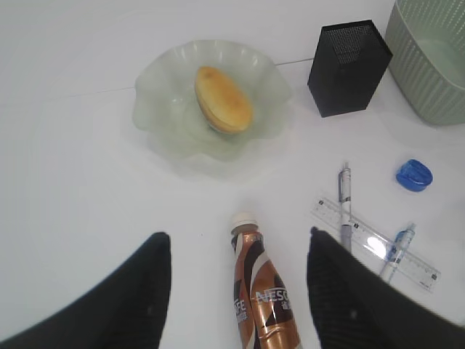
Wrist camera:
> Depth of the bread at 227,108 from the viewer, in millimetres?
473
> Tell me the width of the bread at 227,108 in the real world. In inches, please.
2.3
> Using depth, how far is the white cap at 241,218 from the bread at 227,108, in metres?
0.149
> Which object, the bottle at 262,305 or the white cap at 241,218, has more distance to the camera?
white cap
